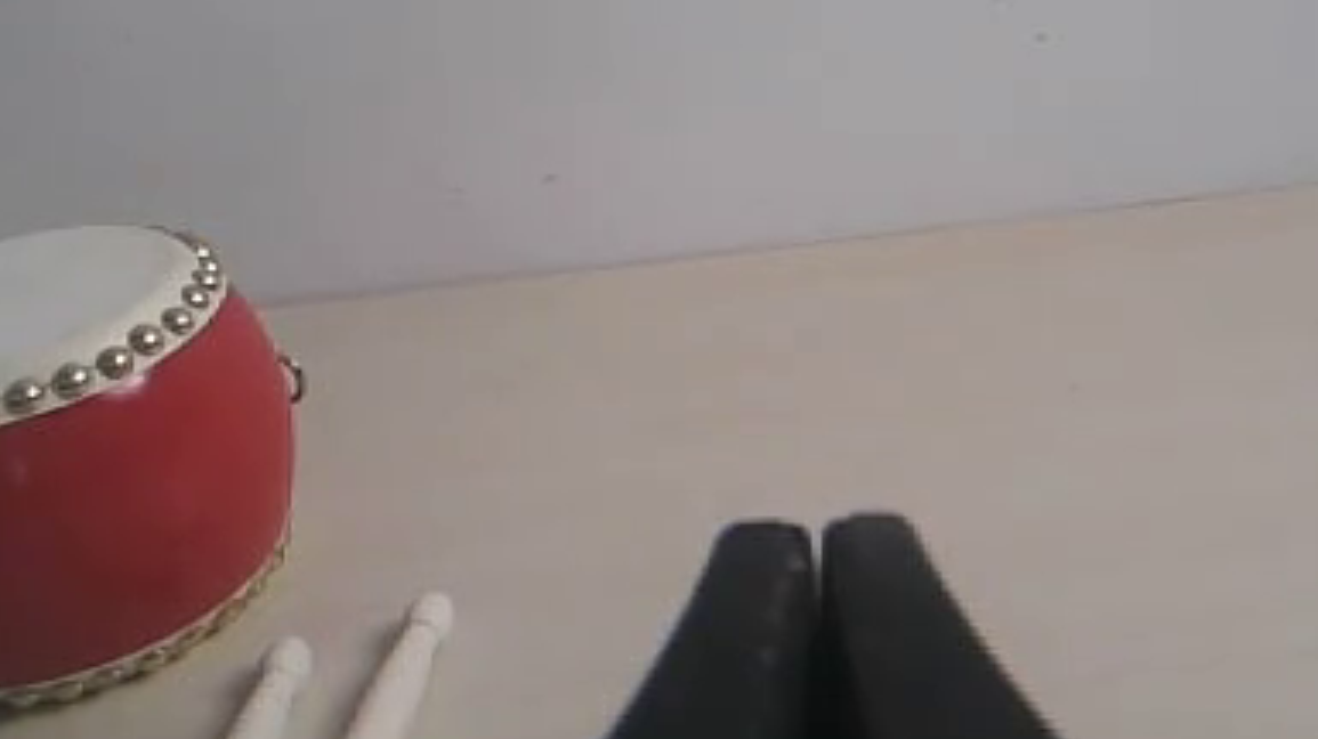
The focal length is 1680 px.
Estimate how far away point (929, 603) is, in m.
0.102
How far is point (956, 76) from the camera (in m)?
0.685
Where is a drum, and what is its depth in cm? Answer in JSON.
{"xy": [35, 439], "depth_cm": 45.7}
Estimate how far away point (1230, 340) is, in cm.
59.7
